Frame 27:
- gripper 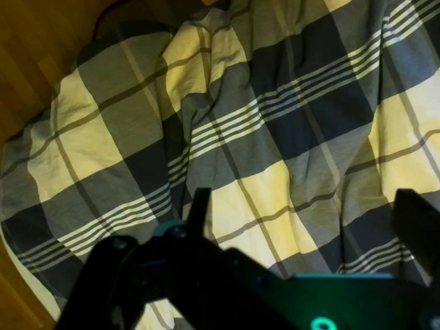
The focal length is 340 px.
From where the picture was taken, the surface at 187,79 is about 504mm away.
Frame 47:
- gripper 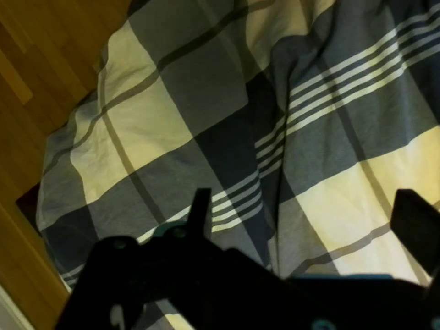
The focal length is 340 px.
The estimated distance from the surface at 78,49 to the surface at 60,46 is 66mm.
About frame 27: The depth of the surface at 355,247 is 506mm.
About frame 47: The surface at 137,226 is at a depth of 380mm.
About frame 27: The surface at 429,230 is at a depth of 125mm.
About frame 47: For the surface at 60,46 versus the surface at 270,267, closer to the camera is the surface at 270,267.
